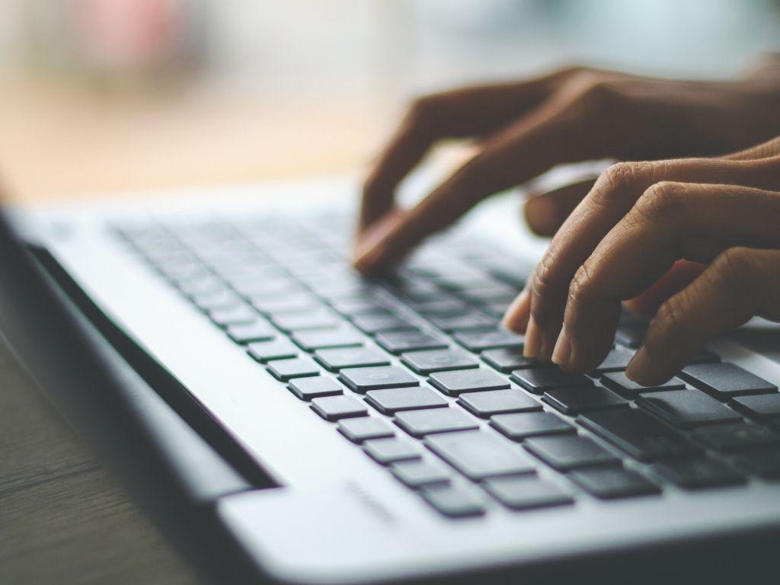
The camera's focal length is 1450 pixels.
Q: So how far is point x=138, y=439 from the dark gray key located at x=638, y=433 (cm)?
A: 11.5
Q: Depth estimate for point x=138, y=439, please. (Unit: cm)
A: 32.7
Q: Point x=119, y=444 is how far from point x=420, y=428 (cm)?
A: 6.9
